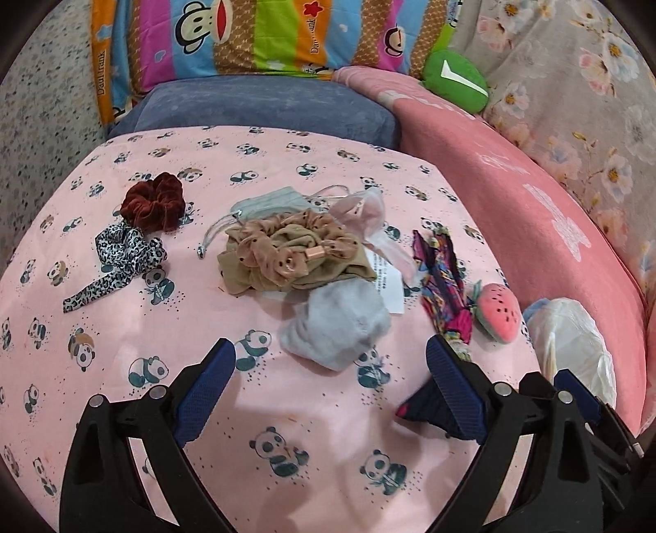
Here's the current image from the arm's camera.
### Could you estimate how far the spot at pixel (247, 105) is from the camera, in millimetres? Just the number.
464

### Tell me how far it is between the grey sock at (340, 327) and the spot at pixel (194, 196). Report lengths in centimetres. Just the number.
21.2

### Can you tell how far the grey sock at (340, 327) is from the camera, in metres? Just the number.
0.139

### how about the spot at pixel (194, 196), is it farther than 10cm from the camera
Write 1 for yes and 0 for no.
1

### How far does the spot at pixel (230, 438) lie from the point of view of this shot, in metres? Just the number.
0.121

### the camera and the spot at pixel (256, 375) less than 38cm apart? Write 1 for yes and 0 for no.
1

